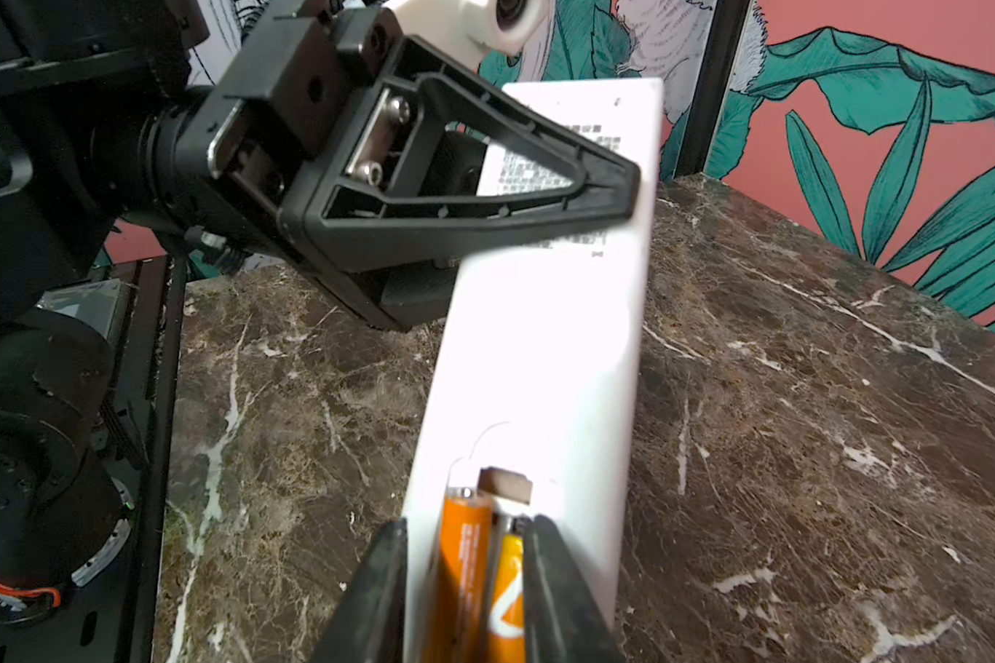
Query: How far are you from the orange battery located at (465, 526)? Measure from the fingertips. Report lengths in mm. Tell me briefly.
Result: 4 mm away.
